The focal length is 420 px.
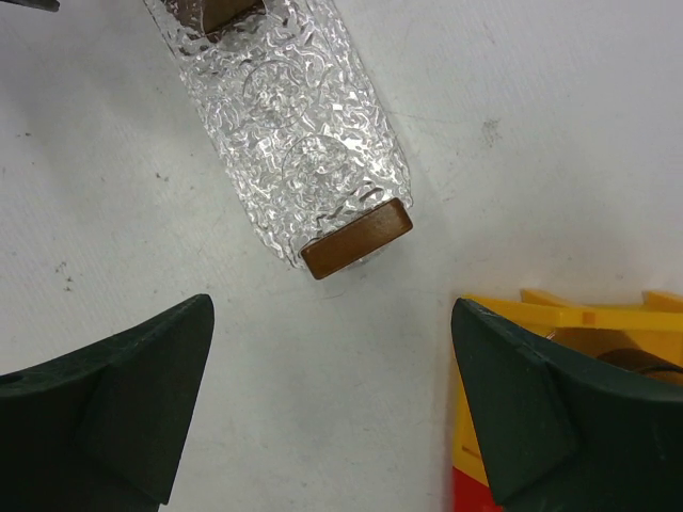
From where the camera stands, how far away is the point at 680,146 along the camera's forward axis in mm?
290

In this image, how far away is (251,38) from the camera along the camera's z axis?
220 millimetres

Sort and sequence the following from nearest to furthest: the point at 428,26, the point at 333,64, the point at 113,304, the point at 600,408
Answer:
the point at 600,408, the point at 333,64, the point at 428,26, the point at 113,304

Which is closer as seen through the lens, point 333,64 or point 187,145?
point 333,64

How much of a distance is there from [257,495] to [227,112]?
10.94 inches

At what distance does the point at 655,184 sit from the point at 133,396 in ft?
1.133

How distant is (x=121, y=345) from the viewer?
0.096m

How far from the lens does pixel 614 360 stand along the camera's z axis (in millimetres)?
241

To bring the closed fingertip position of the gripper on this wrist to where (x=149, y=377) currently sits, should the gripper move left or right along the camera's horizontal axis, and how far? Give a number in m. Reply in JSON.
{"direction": "left", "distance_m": 0.042}

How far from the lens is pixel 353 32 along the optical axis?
0.286 m

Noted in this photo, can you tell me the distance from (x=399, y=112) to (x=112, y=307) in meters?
0.251

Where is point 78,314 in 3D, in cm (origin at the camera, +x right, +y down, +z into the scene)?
(-19.3, 4.4, 30.9)

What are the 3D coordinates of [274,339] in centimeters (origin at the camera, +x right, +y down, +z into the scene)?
(-4.7, 6.2, 30.8)

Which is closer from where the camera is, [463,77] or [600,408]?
[600,408]

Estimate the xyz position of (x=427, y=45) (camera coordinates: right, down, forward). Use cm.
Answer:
(6.0, -14.4, 28.7)

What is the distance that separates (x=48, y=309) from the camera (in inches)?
12.15

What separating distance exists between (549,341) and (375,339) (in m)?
0.212

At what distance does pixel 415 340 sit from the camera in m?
0.306

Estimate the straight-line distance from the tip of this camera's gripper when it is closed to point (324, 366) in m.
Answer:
0.172

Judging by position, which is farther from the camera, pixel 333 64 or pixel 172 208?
pixel 172 208

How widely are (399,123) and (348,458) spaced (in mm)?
249

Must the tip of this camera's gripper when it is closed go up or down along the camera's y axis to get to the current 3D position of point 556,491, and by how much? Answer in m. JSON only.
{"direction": "down", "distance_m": 0.027}

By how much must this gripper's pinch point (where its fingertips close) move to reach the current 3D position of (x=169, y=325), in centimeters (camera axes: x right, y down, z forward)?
(-4.2, 0.0, -3.8)

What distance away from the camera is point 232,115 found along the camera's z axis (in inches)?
9.00

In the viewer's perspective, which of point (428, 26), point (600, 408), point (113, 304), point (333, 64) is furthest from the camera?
point (113, 304)

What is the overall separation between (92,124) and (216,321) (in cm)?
16.6

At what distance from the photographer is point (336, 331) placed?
30.7 centimetres
